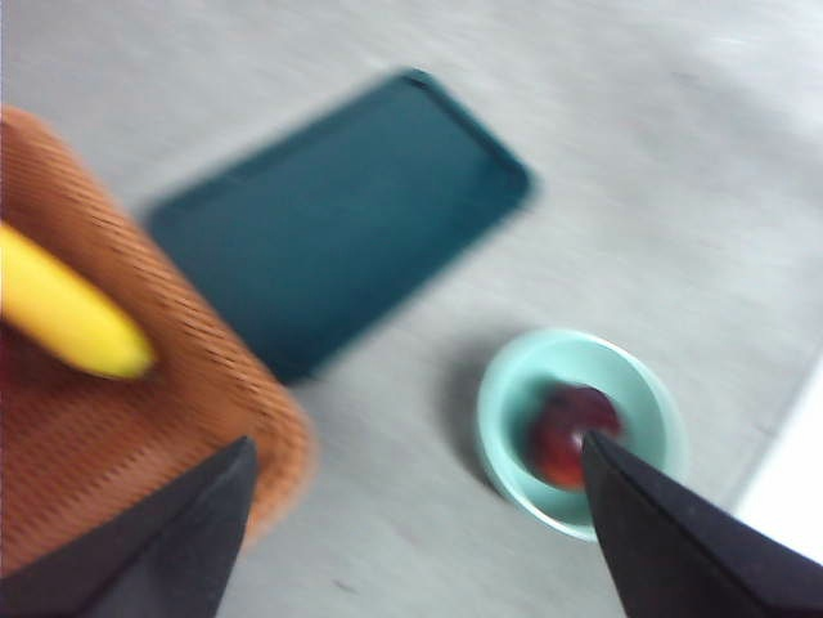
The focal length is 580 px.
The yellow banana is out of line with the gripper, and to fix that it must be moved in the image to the right.
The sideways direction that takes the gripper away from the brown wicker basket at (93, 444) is right.
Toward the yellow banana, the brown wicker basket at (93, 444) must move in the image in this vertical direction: up.
